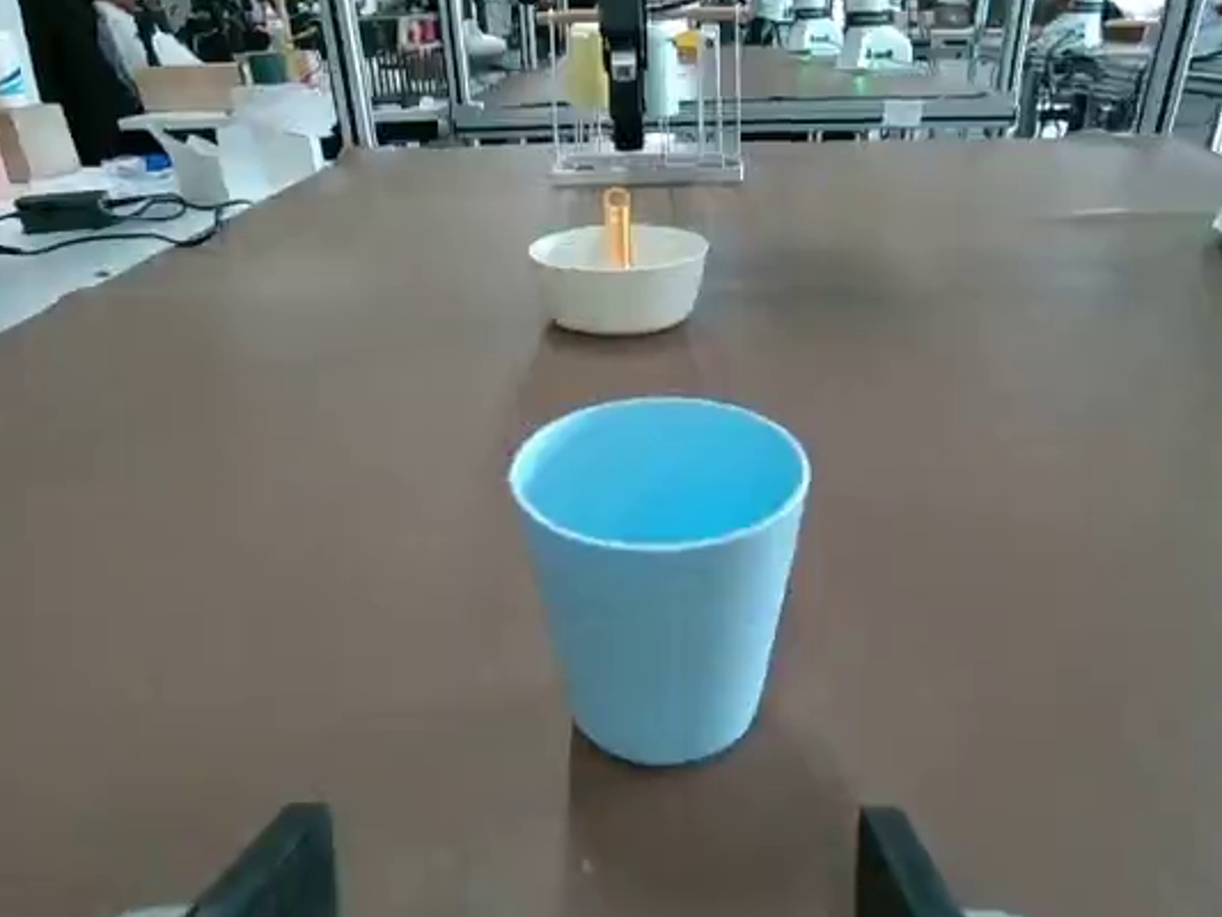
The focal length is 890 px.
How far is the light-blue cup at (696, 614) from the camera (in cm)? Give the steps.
Physical size ~ 10.1 cm
Opposite edges: (640, 400), (731, 744)
Size in pixels = sqrt((731 - 640)**2 + (744 - 400)**2) = 356 px
Depth = focal length * physical size / size in pixels = 890 * 10.1 / 356 = 25.2 cm
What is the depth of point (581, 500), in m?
0.256
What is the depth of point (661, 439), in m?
0.258
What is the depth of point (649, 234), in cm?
62.5
